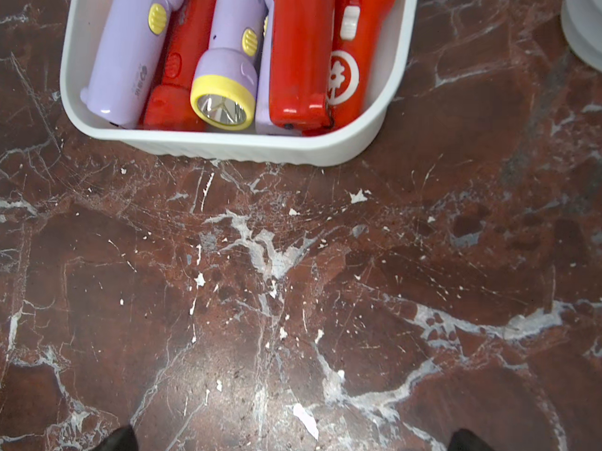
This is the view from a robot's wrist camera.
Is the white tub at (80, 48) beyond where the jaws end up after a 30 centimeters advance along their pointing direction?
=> No
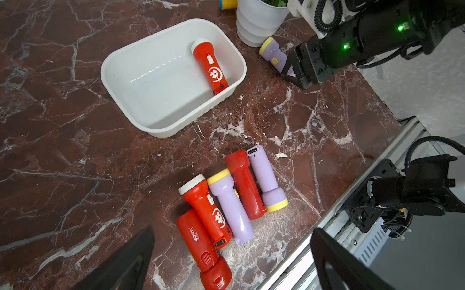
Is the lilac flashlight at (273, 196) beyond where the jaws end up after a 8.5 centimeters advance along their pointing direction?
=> Yes
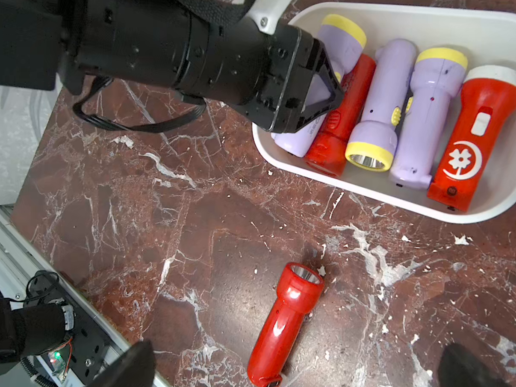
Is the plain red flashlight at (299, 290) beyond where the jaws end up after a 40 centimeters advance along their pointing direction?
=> No
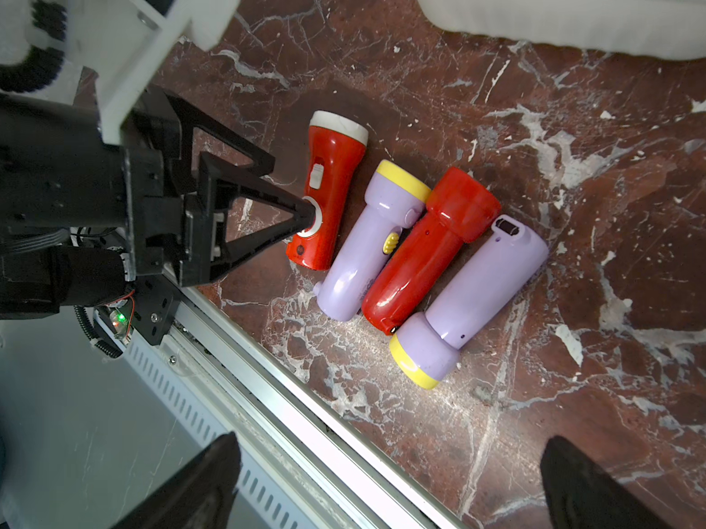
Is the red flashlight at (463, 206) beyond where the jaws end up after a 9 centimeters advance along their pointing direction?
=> Yes
